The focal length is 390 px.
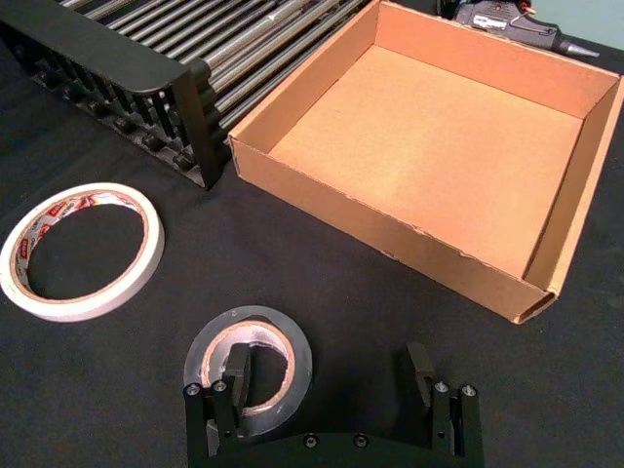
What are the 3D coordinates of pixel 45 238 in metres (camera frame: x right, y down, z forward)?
(-0.171, -0.001, 0.241)

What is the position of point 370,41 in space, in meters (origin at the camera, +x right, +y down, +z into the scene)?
(0.051, -0.181, 0.348)

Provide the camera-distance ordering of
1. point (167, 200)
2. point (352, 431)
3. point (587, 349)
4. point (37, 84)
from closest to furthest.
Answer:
point (352, 431) < point (587, 349) < point (167, 200) < point (37, 84)

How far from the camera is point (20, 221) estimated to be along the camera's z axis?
235 mm

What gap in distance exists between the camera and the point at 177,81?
0.191 meters

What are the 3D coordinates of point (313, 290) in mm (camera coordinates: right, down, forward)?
(-1, 29, 223)

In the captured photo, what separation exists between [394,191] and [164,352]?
0.570ft

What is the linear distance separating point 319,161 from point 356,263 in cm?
8.6

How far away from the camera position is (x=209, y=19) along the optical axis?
357 mm

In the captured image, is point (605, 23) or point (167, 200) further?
point (605, 23)

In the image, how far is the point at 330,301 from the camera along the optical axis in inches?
8.63

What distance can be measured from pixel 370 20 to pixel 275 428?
1.059 ft

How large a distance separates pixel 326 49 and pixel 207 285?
0.193m

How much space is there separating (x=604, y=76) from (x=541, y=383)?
0.229m

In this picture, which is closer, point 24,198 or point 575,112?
point 24,198

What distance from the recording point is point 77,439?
18.0 cm

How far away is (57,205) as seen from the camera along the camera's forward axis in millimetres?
243

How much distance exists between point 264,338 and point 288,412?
1.53 inches

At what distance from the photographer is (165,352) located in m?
0.203

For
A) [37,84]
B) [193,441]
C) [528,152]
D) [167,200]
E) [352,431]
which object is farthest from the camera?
[37,84]

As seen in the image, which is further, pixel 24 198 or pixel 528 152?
pixel 528 152

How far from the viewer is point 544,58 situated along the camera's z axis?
0.289m

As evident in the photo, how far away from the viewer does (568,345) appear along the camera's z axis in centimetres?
20.5
